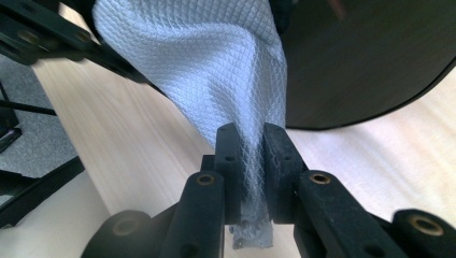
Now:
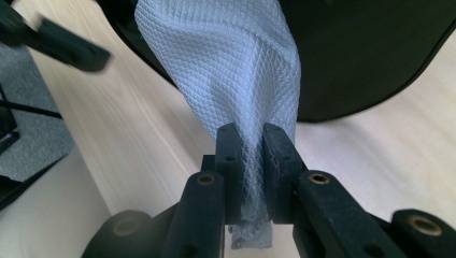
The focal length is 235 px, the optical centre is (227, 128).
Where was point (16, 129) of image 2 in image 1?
[18, 125]
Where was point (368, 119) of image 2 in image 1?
[380, 126]
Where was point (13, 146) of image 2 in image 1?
[16, 142]
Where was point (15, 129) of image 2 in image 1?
[17, 125]
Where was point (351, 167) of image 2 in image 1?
[362, 176]
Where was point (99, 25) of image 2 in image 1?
hidden
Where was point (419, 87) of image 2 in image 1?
[436, 91]
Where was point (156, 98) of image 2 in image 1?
[158, 104]
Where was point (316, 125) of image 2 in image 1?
[326, 132]
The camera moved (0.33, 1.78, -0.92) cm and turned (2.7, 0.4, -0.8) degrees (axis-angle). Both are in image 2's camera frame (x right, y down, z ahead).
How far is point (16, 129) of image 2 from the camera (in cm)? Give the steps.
Same point in image 1: (18, 125)
Lens distortion: small
With the camera's turn undone = (18, 125) rotated by (-2.7, -0.4, 0.8) degrees = (15, 133)
Shift in y = 133 - 129 = 4 px, too small to triangulate
Estimated depth: about 106.0 cm
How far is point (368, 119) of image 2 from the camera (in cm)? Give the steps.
Same point in image 1: (380, 126)
Lens distortion: small
With the camera's turn undone = (380, 126) rotated by (-2.7, -0.4, 0.8) degrees = (378, 139)
Shift in y = 139 - 119 = 20 px
Pixels from centre = 139 - 128 = 11 px
Depth = (focal length * move down - pixels from centre * move ahead) / shift = (235 * 1.78 - 11 * (-0.92)) / 20 = (418.3 - (-10.12)) / 20 = 428.42 / 20 = 21.4 cm
